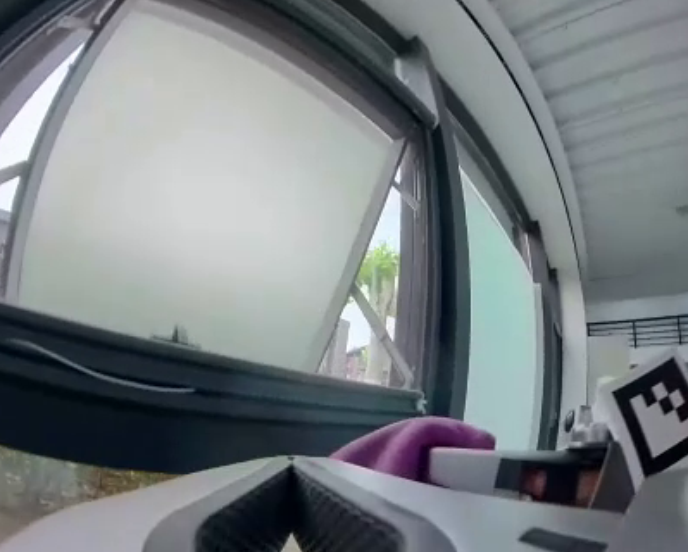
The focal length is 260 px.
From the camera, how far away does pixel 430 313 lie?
19.88 inches

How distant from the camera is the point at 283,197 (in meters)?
0.612

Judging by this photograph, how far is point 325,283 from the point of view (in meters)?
0.695

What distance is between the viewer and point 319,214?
674 mm

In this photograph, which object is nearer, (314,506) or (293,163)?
(314,506)

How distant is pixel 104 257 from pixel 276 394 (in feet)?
1.473

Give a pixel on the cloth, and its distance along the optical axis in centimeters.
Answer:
(418, 449), 15.9 centimeters

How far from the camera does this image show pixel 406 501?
0.060 meters

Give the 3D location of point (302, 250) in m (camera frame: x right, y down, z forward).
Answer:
(-0.101, -0.064, 0.650)

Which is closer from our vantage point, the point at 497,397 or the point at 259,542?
the point at 259,542

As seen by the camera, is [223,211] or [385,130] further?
[385,130]

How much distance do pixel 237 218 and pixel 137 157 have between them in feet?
0.804

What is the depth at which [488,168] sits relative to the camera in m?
1.629

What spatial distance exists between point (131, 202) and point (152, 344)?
1.302 feet

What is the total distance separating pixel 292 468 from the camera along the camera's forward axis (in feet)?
0.270

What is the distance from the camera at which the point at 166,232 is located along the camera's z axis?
0.457 m

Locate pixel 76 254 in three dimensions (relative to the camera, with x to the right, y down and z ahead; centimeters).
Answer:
(-50.0, -7.1, 34.8)

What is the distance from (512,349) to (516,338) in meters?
0.089
